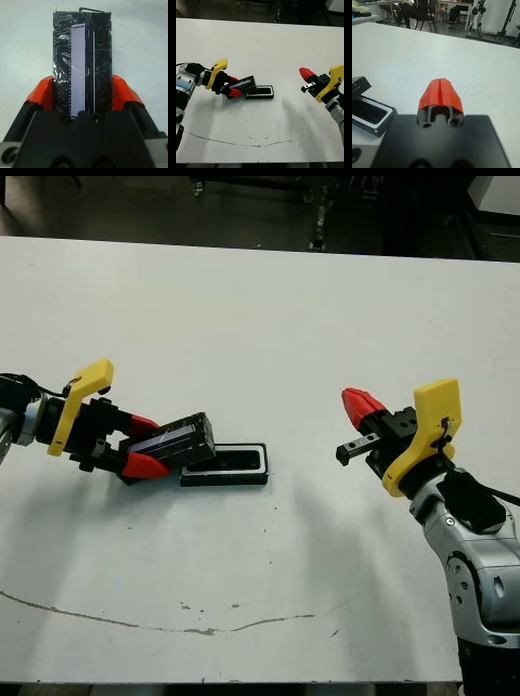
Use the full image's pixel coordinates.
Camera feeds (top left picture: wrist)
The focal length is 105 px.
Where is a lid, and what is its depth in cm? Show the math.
Location: (82, 52)
Edge pixels: (53, 64), (111, 64)
Apparent size = 111 - 53 = 58 px
Physical size ≈ 6.2 cm
Depth = focal length × physical size / apparent size = 105 × 6.2 / 58 = 11.2 cm
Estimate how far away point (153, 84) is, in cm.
15.8
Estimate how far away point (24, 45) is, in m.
0.148
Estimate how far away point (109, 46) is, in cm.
11.4
